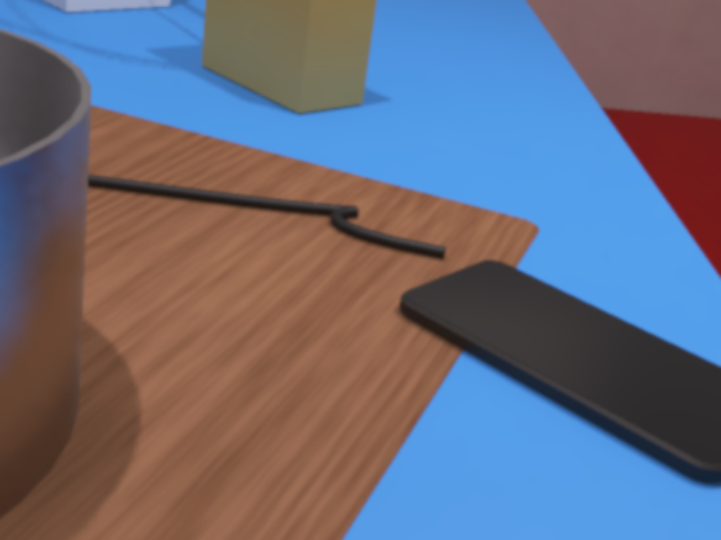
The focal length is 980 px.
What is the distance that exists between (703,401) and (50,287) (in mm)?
255

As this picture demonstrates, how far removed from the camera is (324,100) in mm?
688

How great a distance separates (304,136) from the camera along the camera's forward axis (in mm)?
640

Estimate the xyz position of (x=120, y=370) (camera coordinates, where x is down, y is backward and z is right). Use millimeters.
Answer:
(38, -372, -92)

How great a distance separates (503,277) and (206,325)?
146mm

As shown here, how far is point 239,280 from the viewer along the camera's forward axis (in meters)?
0.450

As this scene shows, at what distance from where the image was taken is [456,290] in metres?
0.452

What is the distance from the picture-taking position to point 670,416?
38.1cm

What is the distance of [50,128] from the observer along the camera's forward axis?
34.8 centimetres

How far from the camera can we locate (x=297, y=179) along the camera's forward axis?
57.1cm

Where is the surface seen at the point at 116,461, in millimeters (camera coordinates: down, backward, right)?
(64, -325, -81)

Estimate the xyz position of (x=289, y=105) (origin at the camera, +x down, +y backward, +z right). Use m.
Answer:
(-0.115, -0.683, -0.050)

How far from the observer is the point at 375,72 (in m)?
0.805

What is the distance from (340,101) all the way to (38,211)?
453mm

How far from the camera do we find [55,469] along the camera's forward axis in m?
0.317

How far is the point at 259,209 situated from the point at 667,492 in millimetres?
261
